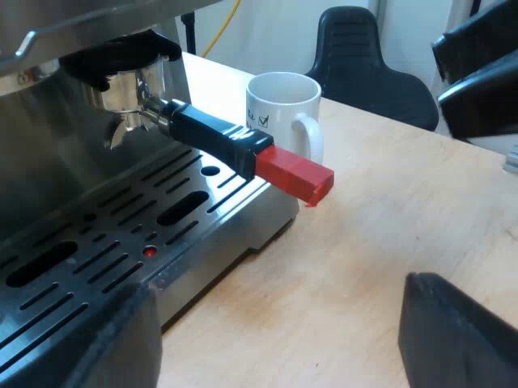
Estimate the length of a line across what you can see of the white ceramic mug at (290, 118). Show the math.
Actual size ≈ 7.5 cm
Opposite edges: (247, 118), (317, 118)
Apparent size = 317 - 247 = 70 px
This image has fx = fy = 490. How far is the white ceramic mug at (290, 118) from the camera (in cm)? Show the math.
Depth = focal length * actual size / apparent size = 490 * 7.5 / 70 = 52.5 cm
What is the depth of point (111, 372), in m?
0.089
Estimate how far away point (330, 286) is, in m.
0.429
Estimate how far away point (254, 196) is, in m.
0.434
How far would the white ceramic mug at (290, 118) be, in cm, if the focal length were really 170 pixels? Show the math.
Depth = focal length * actual size / apparent size = 170 * 7.5 / 70 = 18.2 cm
